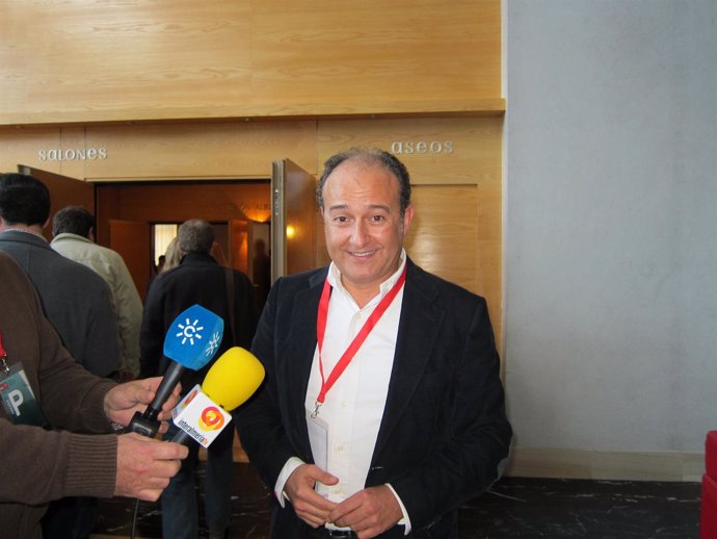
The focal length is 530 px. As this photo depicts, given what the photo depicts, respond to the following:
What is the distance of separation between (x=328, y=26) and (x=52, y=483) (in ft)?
14.0

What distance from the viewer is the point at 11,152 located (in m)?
4.80

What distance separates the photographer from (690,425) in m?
3.96

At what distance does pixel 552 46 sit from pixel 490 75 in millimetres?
501

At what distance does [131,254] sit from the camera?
767 centimetres

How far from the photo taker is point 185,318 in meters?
1.14

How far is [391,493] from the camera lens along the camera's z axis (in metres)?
1.26

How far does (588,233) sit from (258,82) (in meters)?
2.94

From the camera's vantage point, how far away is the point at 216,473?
9.68 feet

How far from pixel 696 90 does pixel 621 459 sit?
2794 millimetres

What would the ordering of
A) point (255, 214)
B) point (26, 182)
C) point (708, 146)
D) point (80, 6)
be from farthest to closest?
point (255, 214)
point (80, 6)
point (708, 146)
point (26, 182)

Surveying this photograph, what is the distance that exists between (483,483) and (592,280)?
3.08 m

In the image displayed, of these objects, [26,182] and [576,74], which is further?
[576,74]

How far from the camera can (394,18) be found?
4.39 metres

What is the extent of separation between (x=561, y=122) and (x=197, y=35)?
3.07 m

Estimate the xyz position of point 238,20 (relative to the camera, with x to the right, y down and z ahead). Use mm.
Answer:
(-1013, -2101, 4512)

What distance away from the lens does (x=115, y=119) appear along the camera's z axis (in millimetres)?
4434

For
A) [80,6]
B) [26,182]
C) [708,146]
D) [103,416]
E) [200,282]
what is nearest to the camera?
[103,416]

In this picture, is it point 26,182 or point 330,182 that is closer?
point 330,182

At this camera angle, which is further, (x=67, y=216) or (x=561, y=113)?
(x=561, y=113)

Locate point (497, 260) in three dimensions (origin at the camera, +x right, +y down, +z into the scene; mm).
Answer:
(1139, -73, 4391)

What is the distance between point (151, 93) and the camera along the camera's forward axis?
15.1ft

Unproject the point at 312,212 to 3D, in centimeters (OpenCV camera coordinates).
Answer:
(-38, -47, 445)
